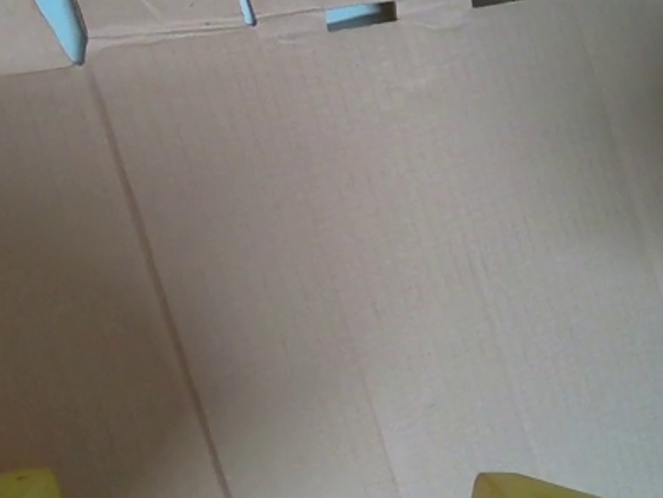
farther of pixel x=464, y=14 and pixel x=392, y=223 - pixel x=464, y=14
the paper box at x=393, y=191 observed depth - 153mm
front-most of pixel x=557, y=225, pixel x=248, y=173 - pixel x=248, y=173
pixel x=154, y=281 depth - 111mm
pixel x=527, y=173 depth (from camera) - 186mm
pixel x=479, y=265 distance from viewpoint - 169mm
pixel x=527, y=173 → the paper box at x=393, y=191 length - 51mm
